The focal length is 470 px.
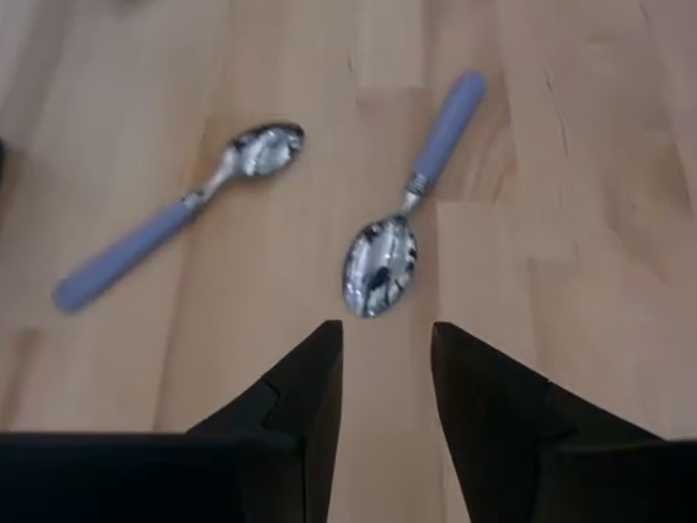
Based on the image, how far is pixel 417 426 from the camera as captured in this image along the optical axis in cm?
22.3

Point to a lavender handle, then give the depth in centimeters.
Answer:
(447, 128), 27.7 centimeters

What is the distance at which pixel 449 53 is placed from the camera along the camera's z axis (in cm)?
30.5

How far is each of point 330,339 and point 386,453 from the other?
0.487ft

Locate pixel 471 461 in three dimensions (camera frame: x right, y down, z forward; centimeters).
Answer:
(2.1, 3.5, 8.2)

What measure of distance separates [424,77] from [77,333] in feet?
0.826

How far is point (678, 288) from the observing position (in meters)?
0.241

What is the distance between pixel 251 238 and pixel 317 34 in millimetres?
154

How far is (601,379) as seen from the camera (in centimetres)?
22.7

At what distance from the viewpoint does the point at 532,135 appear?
279mm

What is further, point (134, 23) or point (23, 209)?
point (134, 23)

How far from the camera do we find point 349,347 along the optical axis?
0.782 feet

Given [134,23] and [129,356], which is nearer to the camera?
[129,356]

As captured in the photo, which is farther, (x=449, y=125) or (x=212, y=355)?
(x=449, y=125)

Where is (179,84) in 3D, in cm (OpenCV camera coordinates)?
(-11.0, -11.5, 30.6)

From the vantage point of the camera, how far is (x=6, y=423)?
0.232 meters

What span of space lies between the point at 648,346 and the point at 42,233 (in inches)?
13.15

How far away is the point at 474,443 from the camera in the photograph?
0.080m
